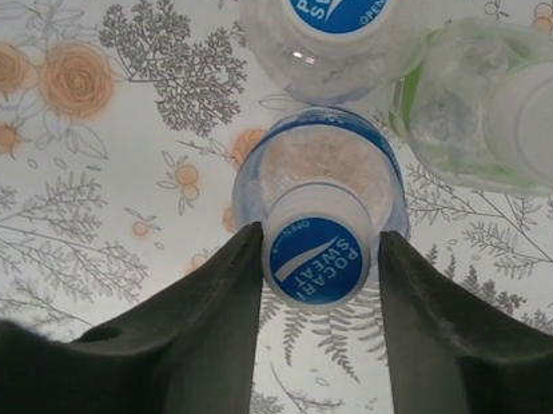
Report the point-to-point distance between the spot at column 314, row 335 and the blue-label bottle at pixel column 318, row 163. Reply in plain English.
The distance from the spot at column 314, row 335 to the blue-label bottle at pixel column 318, row 163 is 18.0 cm.
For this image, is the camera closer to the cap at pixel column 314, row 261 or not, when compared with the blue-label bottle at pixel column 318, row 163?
Yes.
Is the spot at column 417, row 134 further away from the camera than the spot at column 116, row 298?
No.
